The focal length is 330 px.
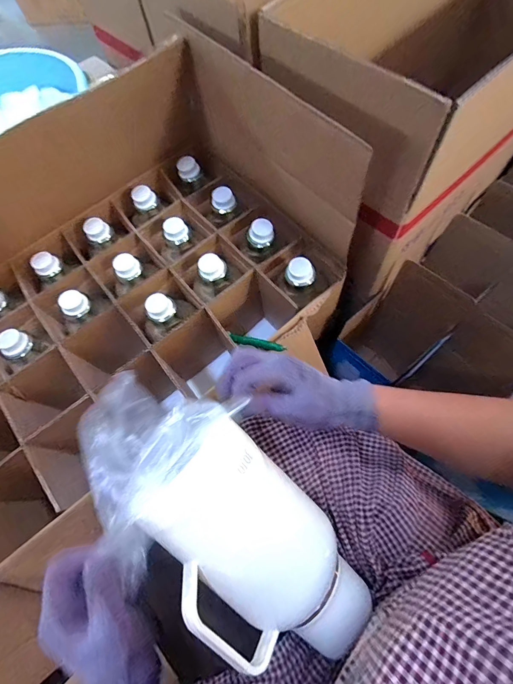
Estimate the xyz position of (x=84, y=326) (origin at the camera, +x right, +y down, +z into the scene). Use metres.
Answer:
(-0.301, -0.027, 0.581)

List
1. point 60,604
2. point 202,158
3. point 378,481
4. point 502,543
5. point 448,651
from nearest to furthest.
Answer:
1. point 448,651
2. point 502,543
3. point 60,604
4. point 378,481
5. point 202,158

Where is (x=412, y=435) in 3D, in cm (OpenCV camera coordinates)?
(17.3, 10.3, 36.9)

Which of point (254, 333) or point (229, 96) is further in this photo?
point (254, 333)

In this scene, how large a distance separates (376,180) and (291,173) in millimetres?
129

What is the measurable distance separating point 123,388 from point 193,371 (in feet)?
0.916

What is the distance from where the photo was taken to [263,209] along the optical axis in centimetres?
67.6

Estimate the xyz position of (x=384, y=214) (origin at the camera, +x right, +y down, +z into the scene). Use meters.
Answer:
(0.185, -0.185, 0.479)

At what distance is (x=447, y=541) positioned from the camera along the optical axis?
0.356 metres

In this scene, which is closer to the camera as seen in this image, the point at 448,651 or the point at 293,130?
the point at 448,651

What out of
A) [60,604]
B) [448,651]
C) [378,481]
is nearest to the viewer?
[448,651]

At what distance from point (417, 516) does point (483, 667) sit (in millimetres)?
214

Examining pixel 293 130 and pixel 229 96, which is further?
pixel 229 96

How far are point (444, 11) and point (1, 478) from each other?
1.431 meters

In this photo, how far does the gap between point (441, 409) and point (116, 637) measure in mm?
358

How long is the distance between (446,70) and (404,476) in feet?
3.724

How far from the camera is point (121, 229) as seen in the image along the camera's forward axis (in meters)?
0.687

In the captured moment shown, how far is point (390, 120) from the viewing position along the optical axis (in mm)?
375

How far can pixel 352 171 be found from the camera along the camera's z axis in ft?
1.310

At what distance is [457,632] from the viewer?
183mm

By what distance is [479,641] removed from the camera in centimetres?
17.2

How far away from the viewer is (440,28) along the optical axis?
35.14 inches

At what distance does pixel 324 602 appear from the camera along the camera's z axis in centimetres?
31.6
